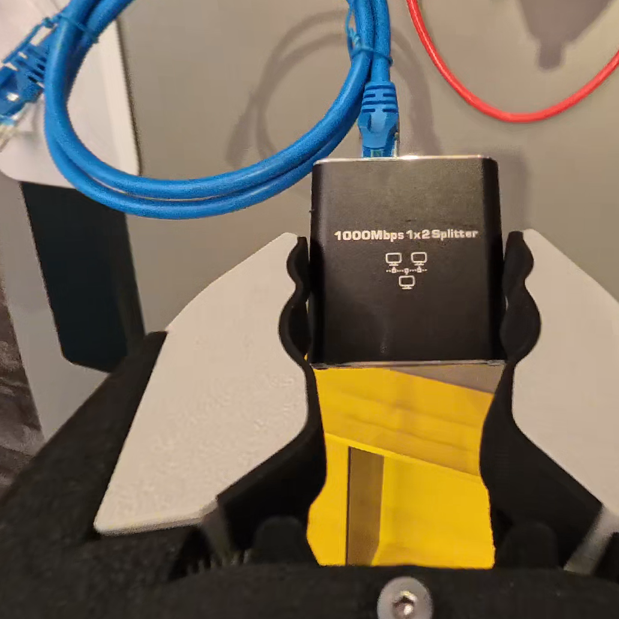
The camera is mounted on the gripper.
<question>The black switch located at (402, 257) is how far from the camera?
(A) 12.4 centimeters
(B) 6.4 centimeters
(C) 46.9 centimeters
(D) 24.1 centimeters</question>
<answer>(A)</answer>
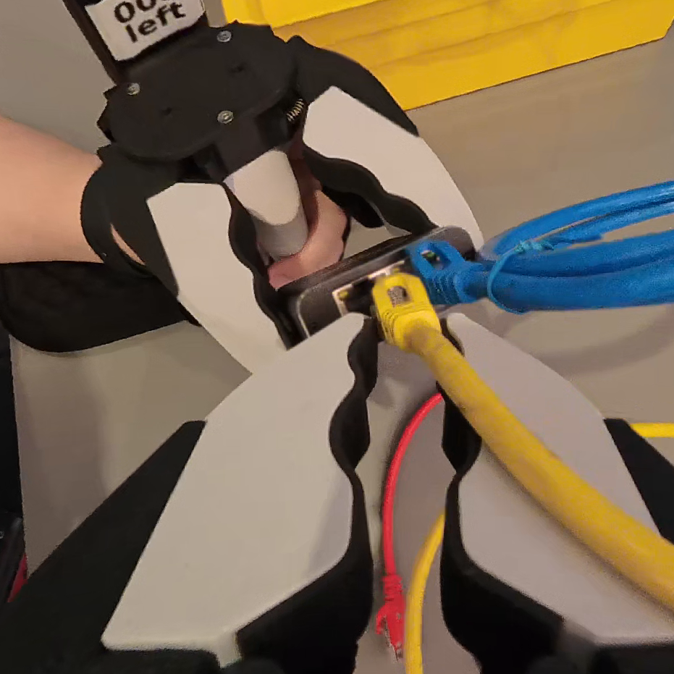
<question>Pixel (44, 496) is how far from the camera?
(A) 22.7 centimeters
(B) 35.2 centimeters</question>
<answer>(B)</answer>
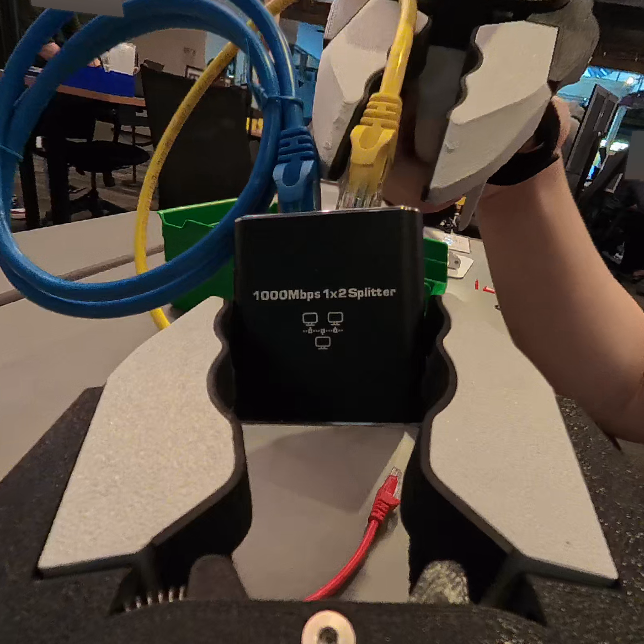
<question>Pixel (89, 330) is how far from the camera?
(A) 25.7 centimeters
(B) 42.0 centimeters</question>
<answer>(B)</answer>
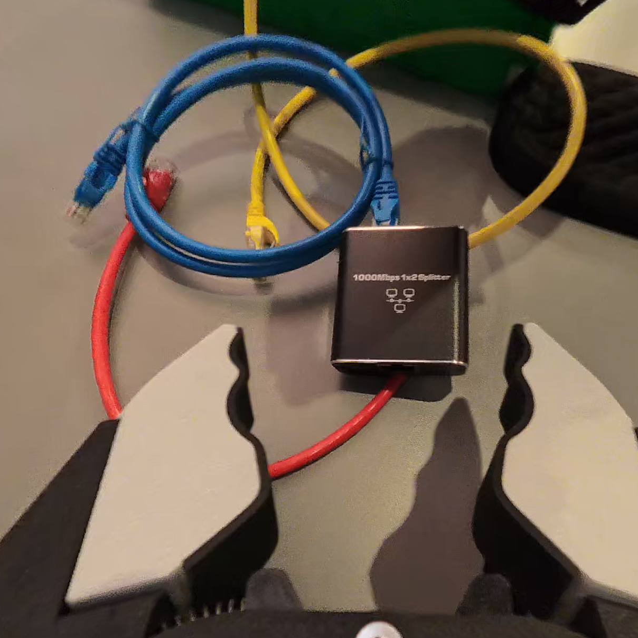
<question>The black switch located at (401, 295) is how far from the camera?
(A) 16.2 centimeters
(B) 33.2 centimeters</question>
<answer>(A)</answer>
